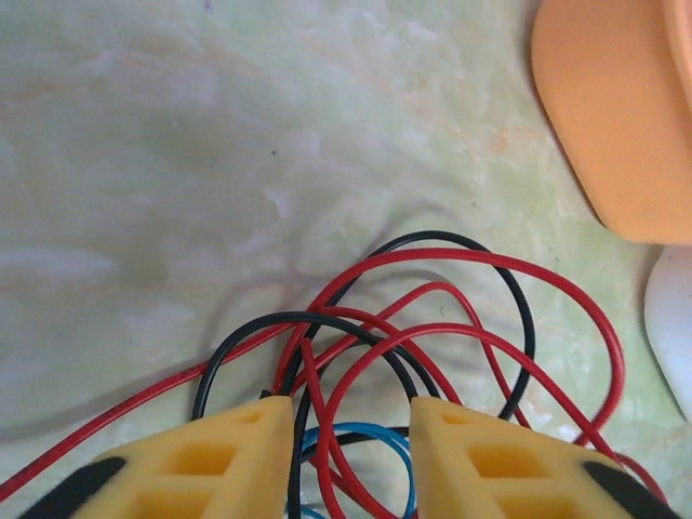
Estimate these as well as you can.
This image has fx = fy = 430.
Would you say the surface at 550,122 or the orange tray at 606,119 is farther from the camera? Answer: surface at 550,122
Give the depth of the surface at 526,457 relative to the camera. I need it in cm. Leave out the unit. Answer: 6.8
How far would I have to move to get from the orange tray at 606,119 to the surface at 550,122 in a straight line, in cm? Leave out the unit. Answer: 3.3
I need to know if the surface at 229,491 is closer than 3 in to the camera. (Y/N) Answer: Y
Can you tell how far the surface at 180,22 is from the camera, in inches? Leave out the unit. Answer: 4.8
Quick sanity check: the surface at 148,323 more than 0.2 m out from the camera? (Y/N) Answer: N
